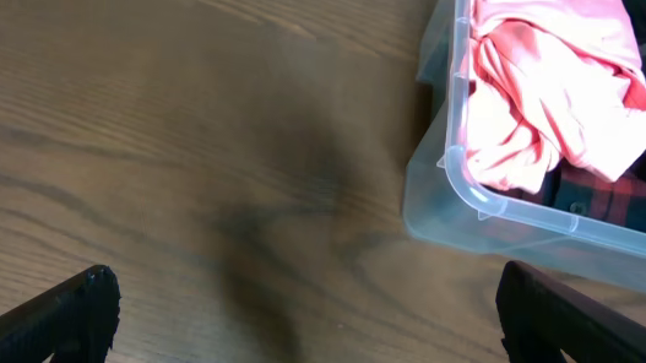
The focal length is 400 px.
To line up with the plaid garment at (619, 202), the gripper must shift right.
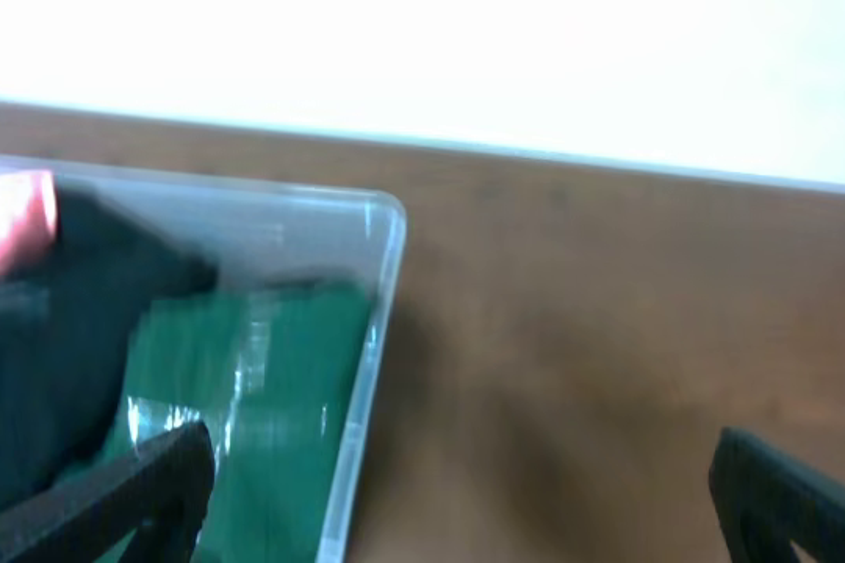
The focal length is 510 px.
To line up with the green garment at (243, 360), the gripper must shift left.
